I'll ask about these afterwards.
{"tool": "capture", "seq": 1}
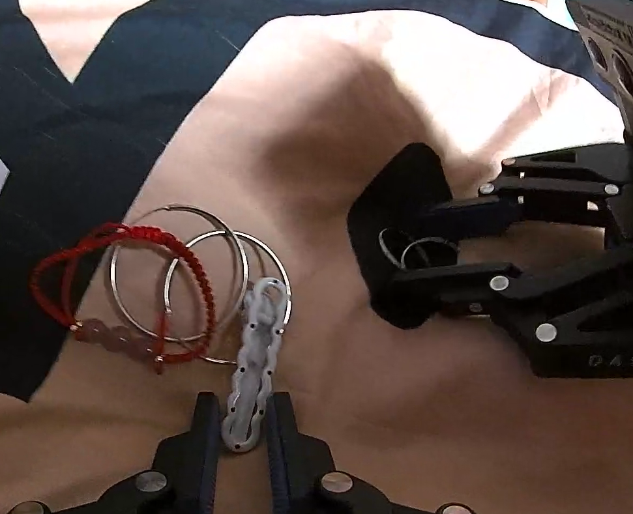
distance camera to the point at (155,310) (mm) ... 114
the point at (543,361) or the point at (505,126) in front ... point at (543,361)
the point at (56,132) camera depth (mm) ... 104
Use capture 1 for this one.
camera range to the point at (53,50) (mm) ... 105
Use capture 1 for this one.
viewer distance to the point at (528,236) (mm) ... 179
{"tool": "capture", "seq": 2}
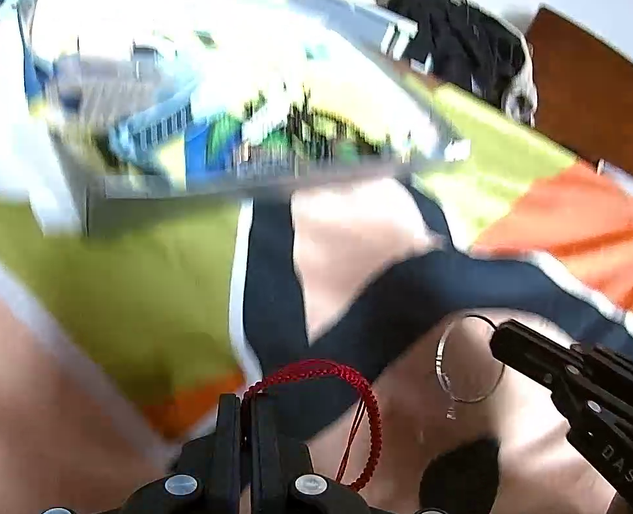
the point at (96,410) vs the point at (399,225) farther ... point at (399,225)
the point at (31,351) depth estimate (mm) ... 129
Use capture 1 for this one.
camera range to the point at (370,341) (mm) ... 138
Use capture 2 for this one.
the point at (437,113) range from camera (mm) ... 383
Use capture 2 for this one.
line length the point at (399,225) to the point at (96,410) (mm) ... 245
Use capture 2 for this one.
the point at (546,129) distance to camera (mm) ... 979
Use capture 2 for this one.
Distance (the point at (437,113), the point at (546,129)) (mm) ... 840
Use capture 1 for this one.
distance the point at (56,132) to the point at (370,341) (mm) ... 127
